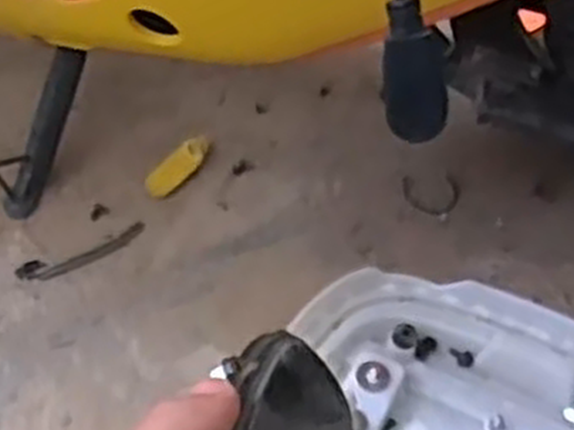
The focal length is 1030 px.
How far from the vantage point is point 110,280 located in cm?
87.7

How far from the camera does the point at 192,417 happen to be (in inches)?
10.24

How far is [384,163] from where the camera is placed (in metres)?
0.956

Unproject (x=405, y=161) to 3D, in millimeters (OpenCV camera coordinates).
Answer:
(108, -49, 958)

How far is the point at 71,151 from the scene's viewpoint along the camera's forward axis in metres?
0.947

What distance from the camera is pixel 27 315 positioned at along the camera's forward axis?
0.848 metres

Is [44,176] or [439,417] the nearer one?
[439,417]

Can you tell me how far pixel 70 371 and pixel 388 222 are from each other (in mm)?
312

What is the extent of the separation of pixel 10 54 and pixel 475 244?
19.17 inches

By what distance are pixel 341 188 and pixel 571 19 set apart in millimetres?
337

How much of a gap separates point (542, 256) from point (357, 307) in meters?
0.179

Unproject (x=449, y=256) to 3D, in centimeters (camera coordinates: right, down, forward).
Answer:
(14.2, 3.6, 91.7)

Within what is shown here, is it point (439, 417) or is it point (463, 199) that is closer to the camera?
point (439, 417)

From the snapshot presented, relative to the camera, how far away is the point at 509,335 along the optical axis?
83.3 centimetres

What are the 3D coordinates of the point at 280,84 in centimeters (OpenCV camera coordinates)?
(-0.6, -12.6, 100.2)

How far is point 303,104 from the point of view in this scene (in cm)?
99.0

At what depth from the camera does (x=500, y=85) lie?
2.519 ft

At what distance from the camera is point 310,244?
3.006 feet

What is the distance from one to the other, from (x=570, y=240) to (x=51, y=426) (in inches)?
18.59

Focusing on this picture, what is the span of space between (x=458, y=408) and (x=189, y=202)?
0.984 feet
